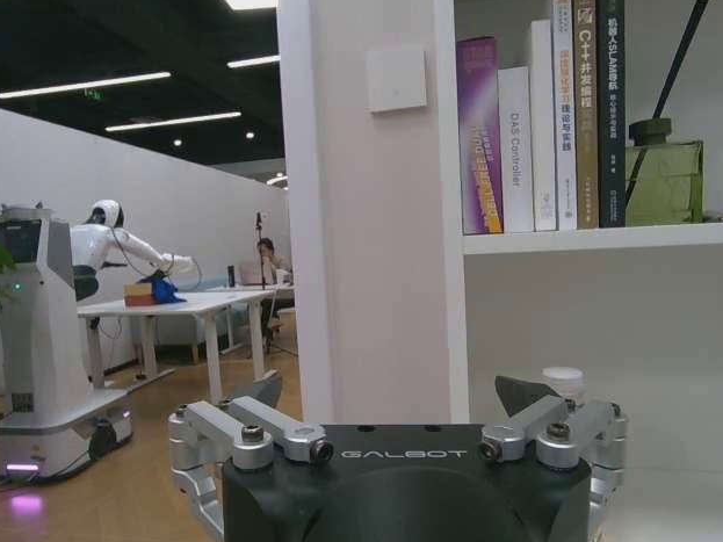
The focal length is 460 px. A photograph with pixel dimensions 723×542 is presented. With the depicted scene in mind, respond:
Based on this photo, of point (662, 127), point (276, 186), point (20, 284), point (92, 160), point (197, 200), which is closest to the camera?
point (662, 127)

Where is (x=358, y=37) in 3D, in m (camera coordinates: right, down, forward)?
(-0.006, -0.350, 0.692)

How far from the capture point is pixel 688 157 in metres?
0.489

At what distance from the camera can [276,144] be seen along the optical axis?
21.121ft

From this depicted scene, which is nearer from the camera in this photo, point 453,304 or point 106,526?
point 453,304

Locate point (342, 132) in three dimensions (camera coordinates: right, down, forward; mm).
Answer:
(-29, -212, 706)

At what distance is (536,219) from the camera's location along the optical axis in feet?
1.552

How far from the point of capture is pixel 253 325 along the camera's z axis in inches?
137.70

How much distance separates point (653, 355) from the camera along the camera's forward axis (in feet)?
2.064

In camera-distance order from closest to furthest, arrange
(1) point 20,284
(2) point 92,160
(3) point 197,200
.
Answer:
1. (1) point 20,284
2. (2) point 92,160
3. (3) point 197,200

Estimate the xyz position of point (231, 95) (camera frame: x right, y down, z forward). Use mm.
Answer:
(-1812, -2438, 6410)

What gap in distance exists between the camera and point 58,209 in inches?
144.91

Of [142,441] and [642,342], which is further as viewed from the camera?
[142,441]

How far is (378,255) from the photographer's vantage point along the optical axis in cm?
70.6

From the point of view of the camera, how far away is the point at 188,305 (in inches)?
119.52

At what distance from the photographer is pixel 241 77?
640.9 centimetres

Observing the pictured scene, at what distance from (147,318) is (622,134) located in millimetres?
3837

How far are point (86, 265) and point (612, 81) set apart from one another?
107.34 inches

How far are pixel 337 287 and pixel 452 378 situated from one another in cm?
31.8

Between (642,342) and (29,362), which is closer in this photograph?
(642,342)

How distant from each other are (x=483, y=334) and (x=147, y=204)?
4.628 m

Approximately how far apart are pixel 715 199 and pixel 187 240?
200.63 inches

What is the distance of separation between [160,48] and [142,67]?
2.455ft
